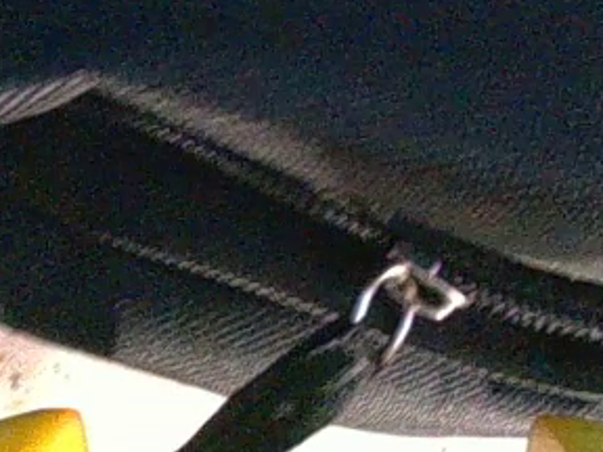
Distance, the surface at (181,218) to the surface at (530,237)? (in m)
around 0.044 m

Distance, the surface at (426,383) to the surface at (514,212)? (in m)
around 0.038 m

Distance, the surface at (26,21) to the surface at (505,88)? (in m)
around 0.052 m

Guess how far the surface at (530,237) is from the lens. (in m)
around 0.087 m

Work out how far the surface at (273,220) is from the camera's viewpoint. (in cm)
around 10.3 cm

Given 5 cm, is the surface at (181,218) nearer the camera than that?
no

